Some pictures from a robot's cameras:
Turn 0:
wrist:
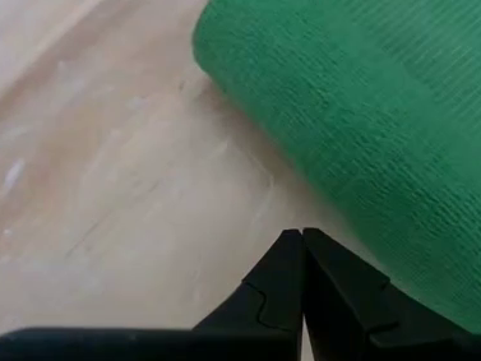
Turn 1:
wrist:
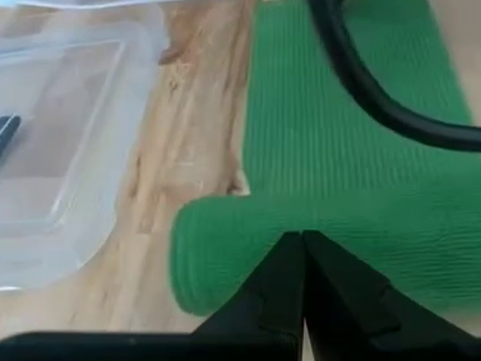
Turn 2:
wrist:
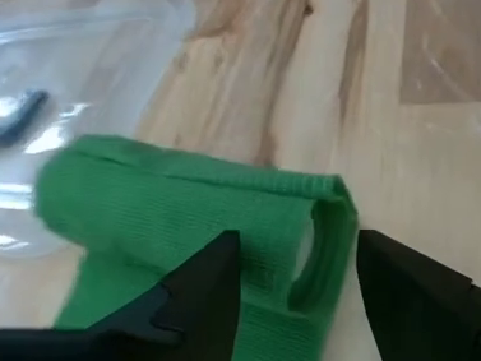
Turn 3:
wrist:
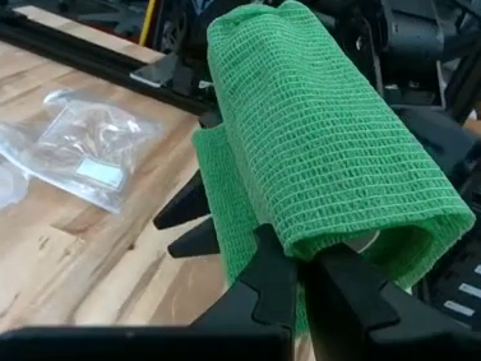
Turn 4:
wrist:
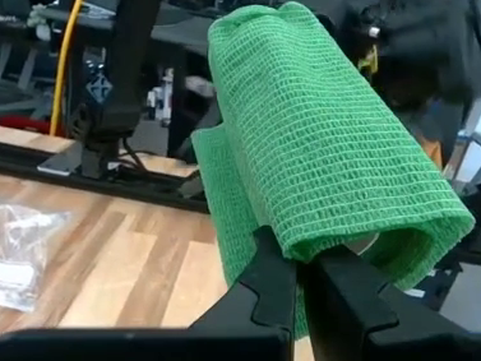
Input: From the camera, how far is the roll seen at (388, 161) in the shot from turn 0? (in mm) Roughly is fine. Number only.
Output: 96
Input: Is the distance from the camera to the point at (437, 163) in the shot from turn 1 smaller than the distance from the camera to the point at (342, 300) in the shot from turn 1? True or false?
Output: False
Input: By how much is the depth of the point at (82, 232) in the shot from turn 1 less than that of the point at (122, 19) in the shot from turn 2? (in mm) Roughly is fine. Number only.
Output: 102
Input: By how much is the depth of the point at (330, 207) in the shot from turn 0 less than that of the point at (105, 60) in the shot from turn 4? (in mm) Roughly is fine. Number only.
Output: 440
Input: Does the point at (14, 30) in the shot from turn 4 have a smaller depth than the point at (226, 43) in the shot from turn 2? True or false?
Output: False
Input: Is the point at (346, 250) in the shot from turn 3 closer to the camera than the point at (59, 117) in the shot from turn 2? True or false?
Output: True
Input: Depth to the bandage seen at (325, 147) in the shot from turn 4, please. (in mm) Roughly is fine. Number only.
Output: 102
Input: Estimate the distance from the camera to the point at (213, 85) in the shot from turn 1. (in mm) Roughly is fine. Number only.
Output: 227
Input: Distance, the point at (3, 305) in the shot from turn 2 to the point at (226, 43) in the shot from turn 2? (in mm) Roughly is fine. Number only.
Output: 168
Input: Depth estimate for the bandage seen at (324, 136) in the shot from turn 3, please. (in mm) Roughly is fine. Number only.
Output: 104
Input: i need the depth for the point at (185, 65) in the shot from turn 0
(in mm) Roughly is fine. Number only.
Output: 132
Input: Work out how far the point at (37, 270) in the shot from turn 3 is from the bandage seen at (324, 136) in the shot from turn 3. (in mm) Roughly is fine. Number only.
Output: 316
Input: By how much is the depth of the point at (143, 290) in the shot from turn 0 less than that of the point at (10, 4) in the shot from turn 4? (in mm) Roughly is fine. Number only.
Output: 2462
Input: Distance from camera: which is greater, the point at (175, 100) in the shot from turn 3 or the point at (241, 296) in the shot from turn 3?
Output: point at (175, 100) in the shot from turn 3
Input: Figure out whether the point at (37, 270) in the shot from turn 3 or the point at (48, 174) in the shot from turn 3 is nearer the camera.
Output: point at (37, 270) in the shot from turn 3
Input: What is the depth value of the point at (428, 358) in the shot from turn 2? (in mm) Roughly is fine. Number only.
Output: 68
